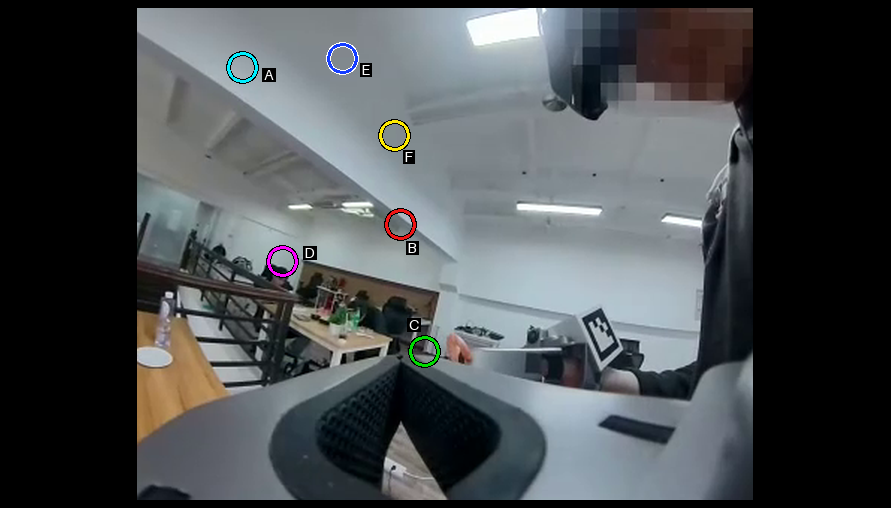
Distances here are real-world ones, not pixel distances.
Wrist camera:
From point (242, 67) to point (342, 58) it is 0.88m.
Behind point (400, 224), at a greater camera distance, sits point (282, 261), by 2.32m.
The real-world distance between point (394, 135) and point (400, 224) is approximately 0.96m.
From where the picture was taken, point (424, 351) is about 3.93m away.
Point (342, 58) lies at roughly 1.34m from the camera.
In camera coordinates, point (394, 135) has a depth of 2.09m.
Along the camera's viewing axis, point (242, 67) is 0.71m out.
